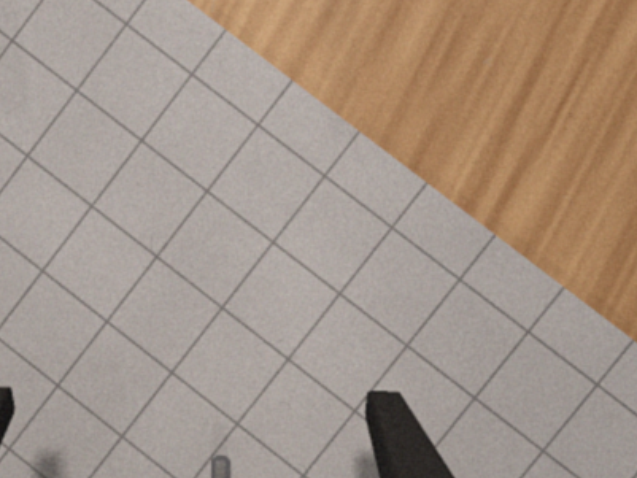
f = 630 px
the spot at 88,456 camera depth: 16 cm.
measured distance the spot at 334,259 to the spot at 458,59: 6 cm.
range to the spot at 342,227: 16 cm.
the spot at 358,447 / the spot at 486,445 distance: 3 cm.
